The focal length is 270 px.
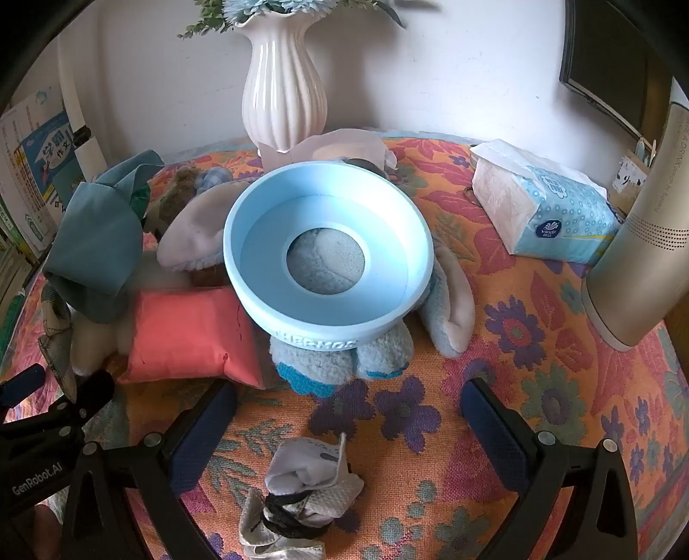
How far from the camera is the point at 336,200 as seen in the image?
0.321ft

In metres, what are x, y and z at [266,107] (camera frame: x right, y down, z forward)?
(-0.076, -0.188, 0.193)

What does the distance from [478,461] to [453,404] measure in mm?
29

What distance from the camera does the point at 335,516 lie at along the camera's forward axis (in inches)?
2.53

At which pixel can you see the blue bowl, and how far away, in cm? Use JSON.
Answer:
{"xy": [327, 254], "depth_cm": 9.5}

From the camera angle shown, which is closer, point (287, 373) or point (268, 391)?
point (287, 373)

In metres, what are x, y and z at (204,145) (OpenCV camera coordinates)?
(-0.228, -0.256, 0.323)

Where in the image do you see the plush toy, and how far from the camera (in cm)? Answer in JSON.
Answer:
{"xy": [339, 362], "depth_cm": 8.5}

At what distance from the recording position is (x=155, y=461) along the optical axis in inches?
2.00

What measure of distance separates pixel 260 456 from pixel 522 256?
0.198 m

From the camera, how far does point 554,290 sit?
0.140 meters

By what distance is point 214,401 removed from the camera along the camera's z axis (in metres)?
0.085

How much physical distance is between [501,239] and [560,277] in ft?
0.179

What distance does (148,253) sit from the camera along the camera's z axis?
0.104m

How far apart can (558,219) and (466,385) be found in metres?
0.124

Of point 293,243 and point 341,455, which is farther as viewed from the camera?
point 293,243

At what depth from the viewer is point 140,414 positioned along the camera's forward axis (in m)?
0.096

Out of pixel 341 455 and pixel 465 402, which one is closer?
pixel 341 455

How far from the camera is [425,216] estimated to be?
0.180 meters
